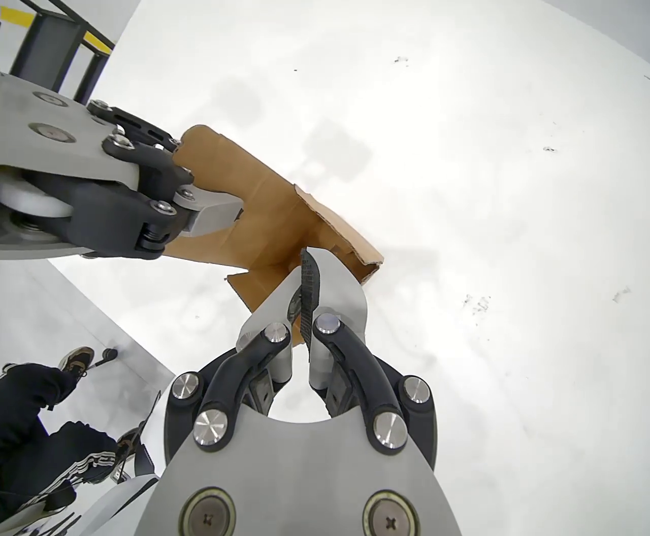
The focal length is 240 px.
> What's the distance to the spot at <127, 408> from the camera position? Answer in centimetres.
It's 119.0 cm away.
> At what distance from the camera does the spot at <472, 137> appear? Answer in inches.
Around 9.4 in.
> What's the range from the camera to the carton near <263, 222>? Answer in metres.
Its depth is about 0.187 m.
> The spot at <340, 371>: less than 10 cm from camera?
yes
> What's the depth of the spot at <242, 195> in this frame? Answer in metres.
The spot at <242, 195> sits about 0.153 m away.
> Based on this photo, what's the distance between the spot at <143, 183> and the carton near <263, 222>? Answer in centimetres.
I'd say 9.9 cm.
